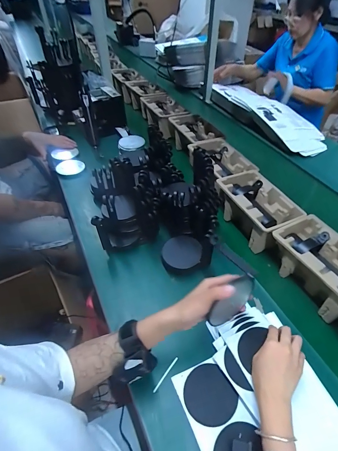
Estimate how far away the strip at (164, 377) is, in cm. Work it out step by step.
Endpoints: (177, 357), (153, 393)
Actual size ≈ 7.9 cm
Size in the image = √((177 − 153)² + (393 − 357)²) = 43 px
Focal length ≈ 250 px
Distance from the camera = focal length × actual size ÷ size in the image = 250 × 7.9 ÷ 43 = 45.9 cm
